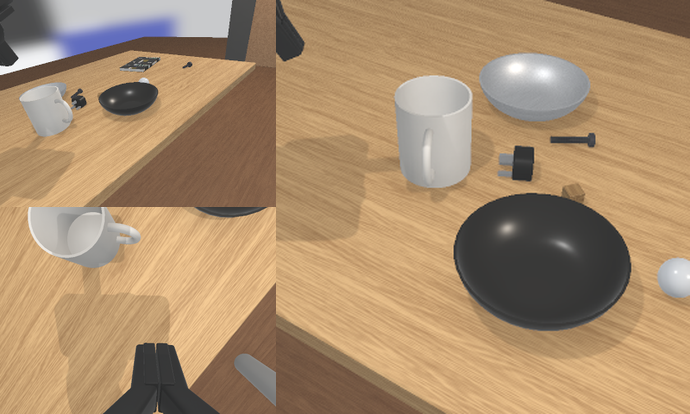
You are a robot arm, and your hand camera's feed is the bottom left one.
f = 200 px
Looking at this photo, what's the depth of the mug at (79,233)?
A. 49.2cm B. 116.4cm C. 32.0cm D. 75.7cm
C. 32.0cm
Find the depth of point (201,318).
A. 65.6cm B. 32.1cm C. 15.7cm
B. 32.1cm
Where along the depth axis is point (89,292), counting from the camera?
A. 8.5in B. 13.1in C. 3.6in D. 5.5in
B. 13.1in
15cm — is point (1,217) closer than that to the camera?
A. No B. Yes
A. No
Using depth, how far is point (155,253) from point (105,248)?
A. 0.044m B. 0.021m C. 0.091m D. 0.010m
C. 0.091m
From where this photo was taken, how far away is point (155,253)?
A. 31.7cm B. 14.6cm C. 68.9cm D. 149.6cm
A. 31.7cm
